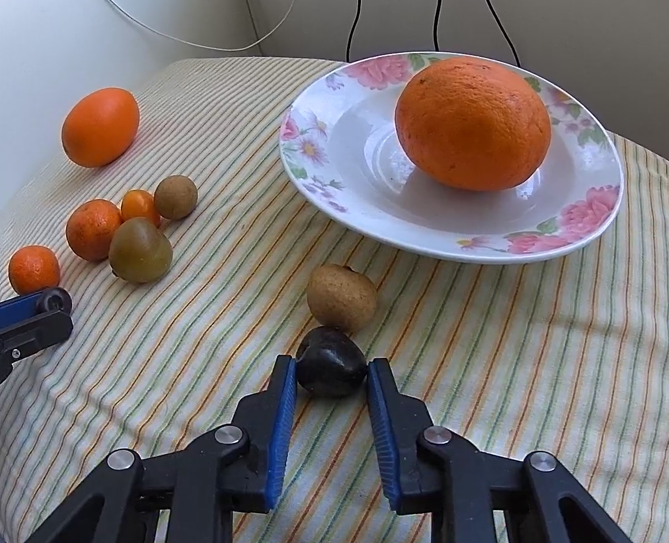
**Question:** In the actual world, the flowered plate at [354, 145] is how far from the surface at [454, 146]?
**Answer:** Approx. 7.0 cm

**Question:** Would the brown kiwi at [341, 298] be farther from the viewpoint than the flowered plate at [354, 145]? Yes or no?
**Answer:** No

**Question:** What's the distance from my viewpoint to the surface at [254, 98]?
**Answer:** Approx. 25.7 cm

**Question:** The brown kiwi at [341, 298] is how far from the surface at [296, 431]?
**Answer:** Approx. 5.1 cm

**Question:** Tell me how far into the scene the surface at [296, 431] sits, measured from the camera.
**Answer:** Approx. 11.7 cm

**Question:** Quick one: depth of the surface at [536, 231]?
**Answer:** Approx. 12.6 cm

